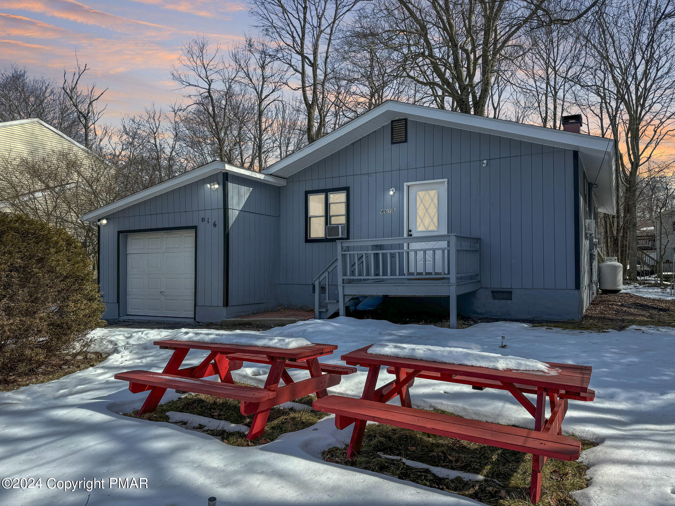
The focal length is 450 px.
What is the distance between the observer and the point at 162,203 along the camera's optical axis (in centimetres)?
1078

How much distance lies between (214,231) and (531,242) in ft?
21.6

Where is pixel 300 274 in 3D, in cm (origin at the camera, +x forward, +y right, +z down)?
(1074, -89, 52)

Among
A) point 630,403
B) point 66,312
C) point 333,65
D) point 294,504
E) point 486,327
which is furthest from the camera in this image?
point 333,65

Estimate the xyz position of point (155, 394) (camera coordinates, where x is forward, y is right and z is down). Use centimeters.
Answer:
(380, -155, 121)

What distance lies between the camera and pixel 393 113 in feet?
31.3

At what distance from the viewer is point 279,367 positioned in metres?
3.30

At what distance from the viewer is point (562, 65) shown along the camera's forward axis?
20.9 meters

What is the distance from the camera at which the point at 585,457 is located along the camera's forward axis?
2824 millimetres

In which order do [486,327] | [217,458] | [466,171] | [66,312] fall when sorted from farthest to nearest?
[466,171], [486,327], [66,312], [217,458]

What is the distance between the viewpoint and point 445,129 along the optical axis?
30.5ft

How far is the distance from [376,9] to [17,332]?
52.5 ft

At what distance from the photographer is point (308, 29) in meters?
19.4

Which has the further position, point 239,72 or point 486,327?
point 239,72

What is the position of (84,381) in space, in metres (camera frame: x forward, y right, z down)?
(4.82, -2.74, 1.39)

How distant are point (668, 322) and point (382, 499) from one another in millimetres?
7997

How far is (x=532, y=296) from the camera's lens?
8.46 metres

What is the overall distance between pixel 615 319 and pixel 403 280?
4009 mm

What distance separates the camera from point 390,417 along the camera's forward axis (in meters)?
2.55

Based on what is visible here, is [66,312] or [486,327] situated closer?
[66,312]

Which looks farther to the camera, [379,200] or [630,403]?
[379,200]

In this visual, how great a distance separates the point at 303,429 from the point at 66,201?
15738 mm

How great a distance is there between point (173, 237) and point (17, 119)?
1732 centimetres
